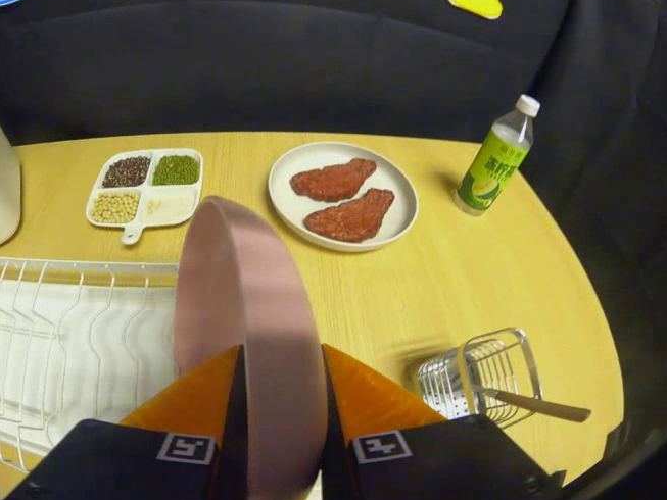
The green-labelled bottle at pixel 494,158 sits 39 cm from the camera.
Between point 383,19 and point 369,401, the lens is nearest to point 369,401.
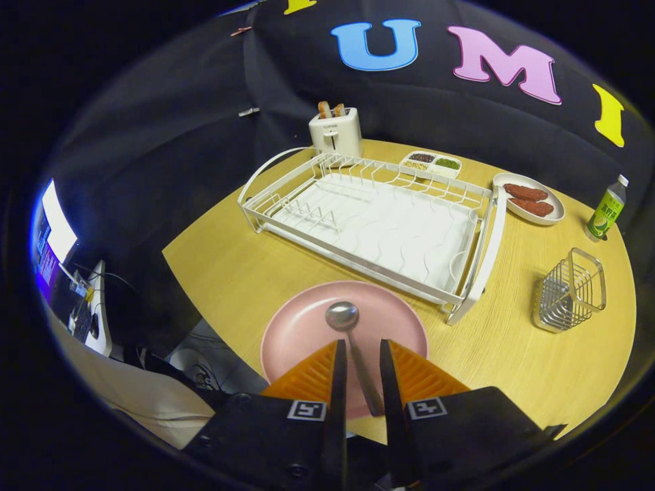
Point 509,262 sits 28 cm from the camera.
Between the wooden table at pixel 248,273 and point 252,121, the lens is nearest to the wooden table at pixel 248,273.
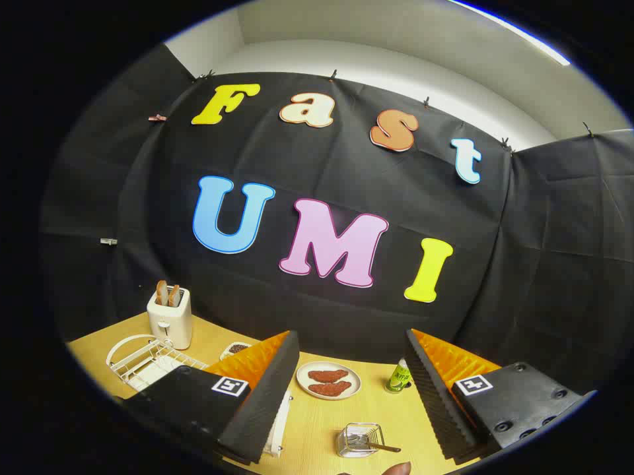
The green can at pixel 399,376 sits 45 cm from the camera.
Between point 433,400 and point 298,246, the lens is nearest to point 433,400.
